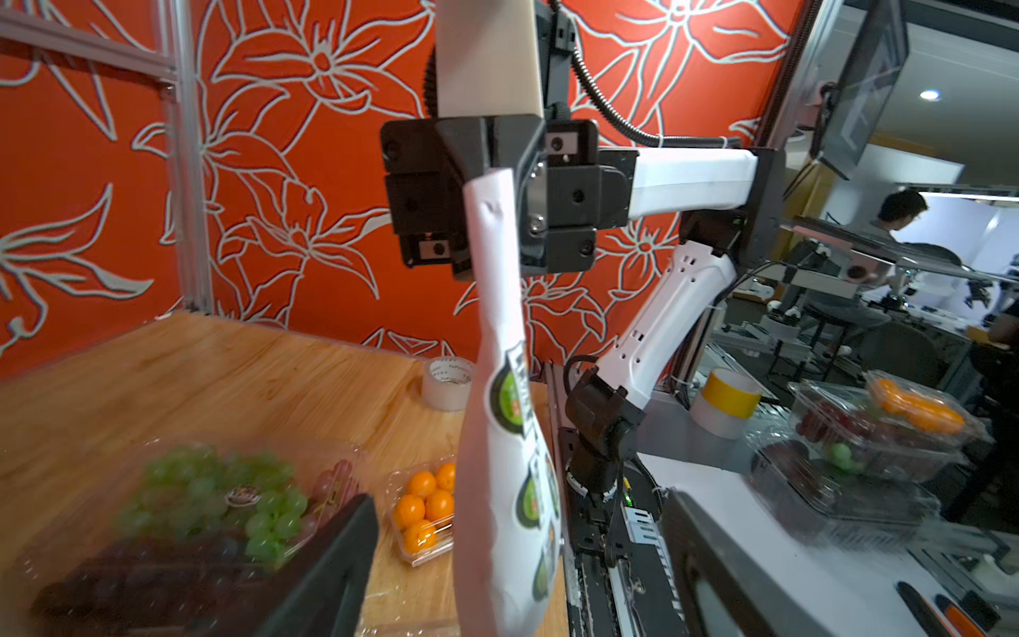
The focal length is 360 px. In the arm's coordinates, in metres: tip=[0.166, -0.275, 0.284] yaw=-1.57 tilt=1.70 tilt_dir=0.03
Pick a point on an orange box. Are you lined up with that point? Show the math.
Orange box: pixel (425, 513)
Spot straight below the gripper: (515, 509)
Gap right in the picture: about -0.054 m
Gap up in the picture: about 0.215 m
Picture right, in the arm's axes = (cos(yaw), sin(yaw)) = (cos(-1.57), sin(-1.57)) = (0.001, -1.000)
Picture up, in the arm's axes = (-sin(yaw), cos(yaw)) = (1.000, 0.001)
Move = gap right * picture right + gap up * picture up = -0.054 * (0.001, -1.000) + 0.215 * (1.000, 0.001) = (0.215, 0.054) m
New position = tip + move = (0.166, -0.275) + (0.215, 0.054) = (0.381, -0.221) m
Distance to move = sqrt(0.215^2 + 0.054^2) = 0.222 m
Lined up (within 0.02 m)? 0.222 >= 0.02, so no
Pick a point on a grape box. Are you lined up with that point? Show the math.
Grape box: pixel (210, 508)
Spot straight below the gripper: (515, 509)
Gap right in the picture: about -0.216 m
Gap up in the picture: about 0.147 m
Picture right, in the arm's axes = (cos(yaw), sin(yaw)) = (cos(-1.57), sin(-1.57)) = (0.001, -1.000)
Picture up, in the arm's axes = (-sin(yaw), cos(yaw)) = (1.000, 0.001)
Move = gap right * picture right + gap up * picture up = -0.216 * (0.001, -1.000) + 0.147 * (1.000, 0.001) = (0.147, 0.216) m
New position = tip + move = (0.166, -0.275) + (0.147, 0.216) = (0.313, -0.059) m
Distance to move = sqrt(0.147^2 + 0.216^2) = 0.261 m
Lined up (within 0.02 m)? 0.261 >= 0.02, so no
